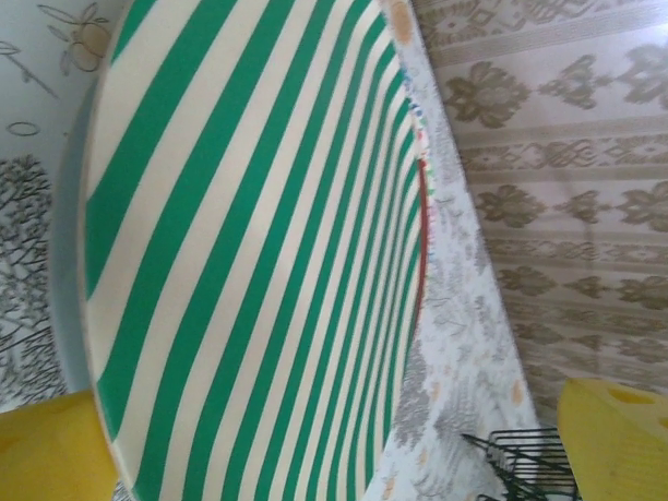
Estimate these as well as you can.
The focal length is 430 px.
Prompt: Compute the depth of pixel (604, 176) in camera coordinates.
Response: 0.390 m, roughly.

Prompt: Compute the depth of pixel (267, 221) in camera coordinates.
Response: 0.168 m, roughly.

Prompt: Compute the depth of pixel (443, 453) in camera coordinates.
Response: 0.422 m, roughly.

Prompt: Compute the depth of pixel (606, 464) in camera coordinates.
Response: 0.078 m, roughly.

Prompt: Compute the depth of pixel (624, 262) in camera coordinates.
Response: 0.464 m, roughly.

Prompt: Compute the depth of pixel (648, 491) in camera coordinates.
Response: 0.068 m, roughly.

